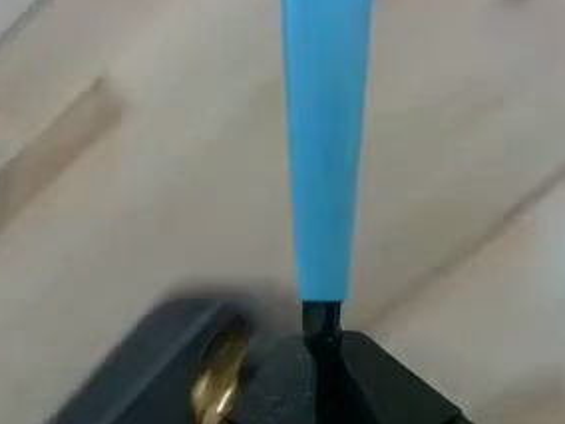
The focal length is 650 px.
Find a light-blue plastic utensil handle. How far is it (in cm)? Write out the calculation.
Position in the image: (327, 84)
Opposite edges: (285, 93), (365, 93)
Apparent size = 365 − 285 = 80 px
True size ≈ 1.2 cm
Depth = focal length × true size ÷ apparent size = 650 × 1.2 ÷ 80 = 9.8 cm
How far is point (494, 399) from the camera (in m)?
0.272
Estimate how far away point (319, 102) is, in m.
0.097
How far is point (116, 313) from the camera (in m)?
0.311
